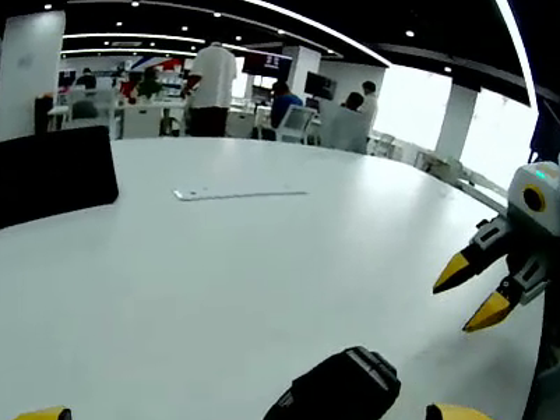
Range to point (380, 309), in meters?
0.311

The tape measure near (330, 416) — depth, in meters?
0.115

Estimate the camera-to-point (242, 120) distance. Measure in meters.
3.636

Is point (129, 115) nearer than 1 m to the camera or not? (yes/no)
No.

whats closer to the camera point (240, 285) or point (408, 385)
point (408, 385)

